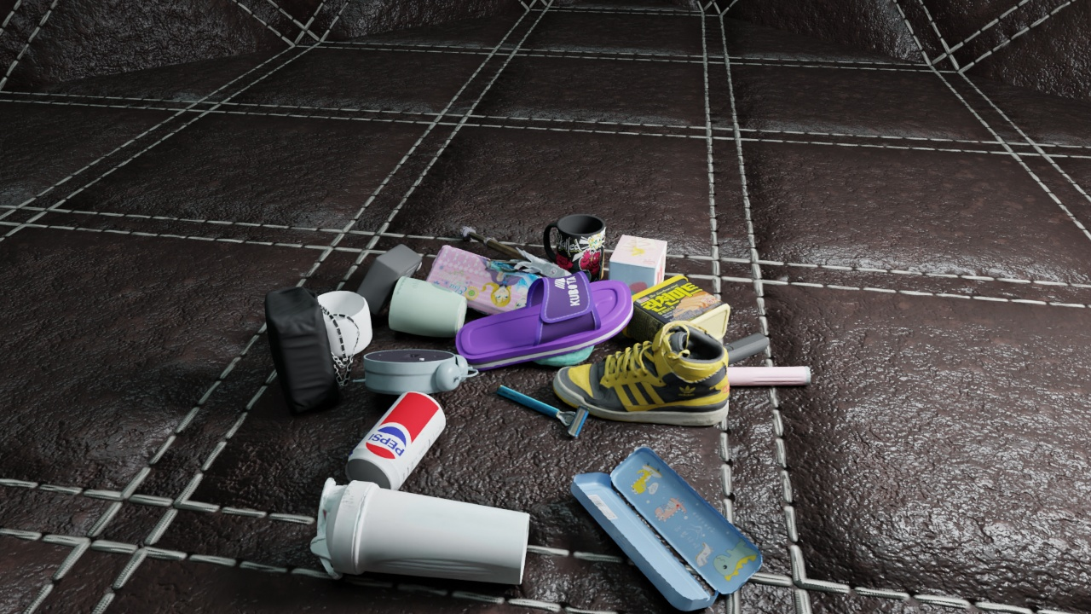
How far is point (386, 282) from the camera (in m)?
1.253
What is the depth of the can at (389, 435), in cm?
95.3
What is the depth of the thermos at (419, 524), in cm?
81.8
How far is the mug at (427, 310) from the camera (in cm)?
121.4
